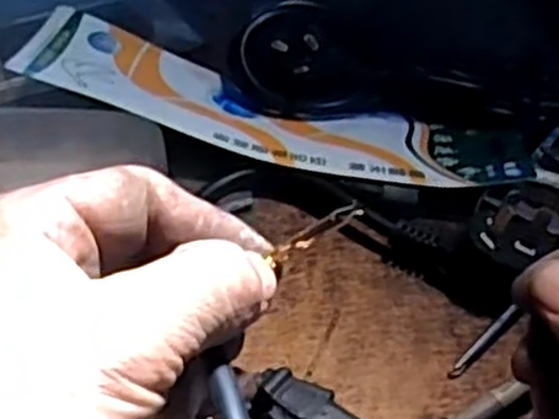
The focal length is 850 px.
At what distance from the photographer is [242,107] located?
1.456ft

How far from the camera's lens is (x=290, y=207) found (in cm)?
40.4

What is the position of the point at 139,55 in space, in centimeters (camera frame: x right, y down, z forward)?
(-7.4, -7.9, 45.1)

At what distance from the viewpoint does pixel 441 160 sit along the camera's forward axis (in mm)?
420

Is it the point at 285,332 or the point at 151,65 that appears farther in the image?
the point at 151,65

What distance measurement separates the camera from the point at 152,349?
18.3cm

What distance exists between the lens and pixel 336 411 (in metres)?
0.300

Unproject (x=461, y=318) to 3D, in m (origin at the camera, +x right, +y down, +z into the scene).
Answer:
(0.076, 0.046, 0.358)

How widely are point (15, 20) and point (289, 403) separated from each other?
0.268 m

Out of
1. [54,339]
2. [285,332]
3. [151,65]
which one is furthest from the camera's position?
[151,65]

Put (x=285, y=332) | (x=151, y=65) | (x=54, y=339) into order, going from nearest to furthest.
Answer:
(x=54, y=339), (x=285, y=332), (x=151, y=65)

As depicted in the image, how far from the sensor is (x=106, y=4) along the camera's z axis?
0.493 metres

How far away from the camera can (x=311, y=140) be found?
1.403 ft

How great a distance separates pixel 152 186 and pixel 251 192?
0.557 feet

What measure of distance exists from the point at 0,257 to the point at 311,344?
6.57 inches

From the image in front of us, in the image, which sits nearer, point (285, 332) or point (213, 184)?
point (285, 332)

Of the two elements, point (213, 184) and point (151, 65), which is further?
point (151, 65)

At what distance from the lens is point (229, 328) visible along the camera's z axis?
0.201 meters

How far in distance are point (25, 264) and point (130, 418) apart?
4.9 cm

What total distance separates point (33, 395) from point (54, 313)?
0.021 m

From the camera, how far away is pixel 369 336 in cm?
34.8

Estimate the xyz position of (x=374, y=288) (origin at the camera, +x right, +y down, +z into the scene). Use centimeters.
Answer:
(4.1, 3.5, 36.9)

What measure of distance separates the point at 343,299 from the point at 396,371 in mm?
43
